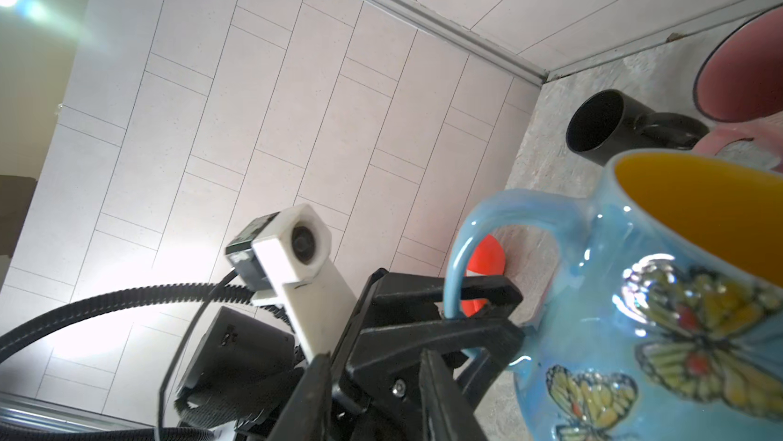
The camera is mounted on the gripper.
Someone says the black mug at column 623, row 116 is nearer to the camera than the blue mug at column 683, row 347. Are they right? no
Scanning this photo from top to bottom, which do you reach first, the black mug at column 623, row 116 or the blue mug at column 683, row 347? the black mug
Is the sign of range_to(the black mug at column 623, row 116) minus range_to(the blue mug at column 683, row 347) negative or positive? positive
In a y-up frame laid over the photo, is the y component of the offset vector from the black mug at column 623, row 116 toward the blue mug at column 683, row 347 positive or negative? negative
